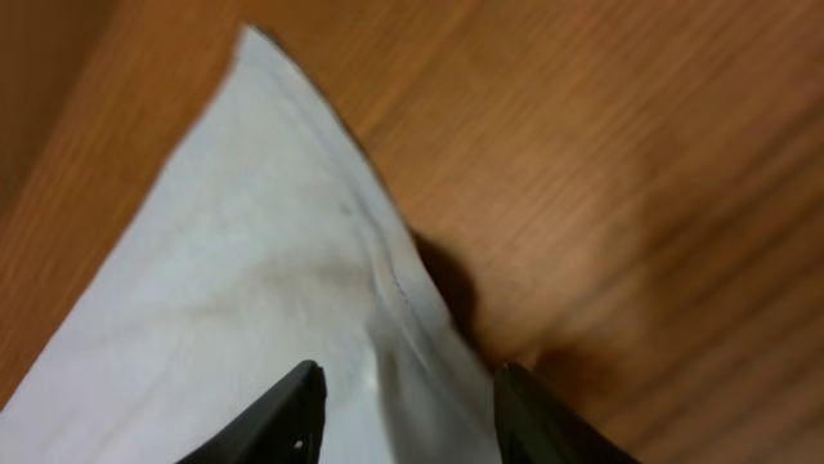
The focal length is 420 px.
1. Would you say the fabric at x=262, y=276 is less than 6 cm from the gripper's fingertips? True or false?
false
